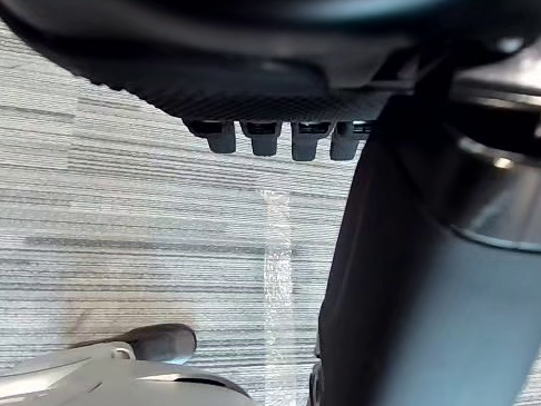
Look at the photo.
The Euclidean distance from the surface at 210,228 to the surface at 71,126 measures 27.8 centimetres.
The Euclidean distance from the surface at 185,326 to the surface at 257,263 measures 15.1 centimetres.
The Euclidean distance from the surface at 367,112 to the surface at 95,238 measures 55.3 centimetres.
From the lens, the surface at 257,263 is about 57.4 centimetres away.
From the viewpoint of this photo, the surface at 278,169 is 61.2 centimetres away.
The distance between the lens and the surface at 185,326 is 53.4 centimetres.
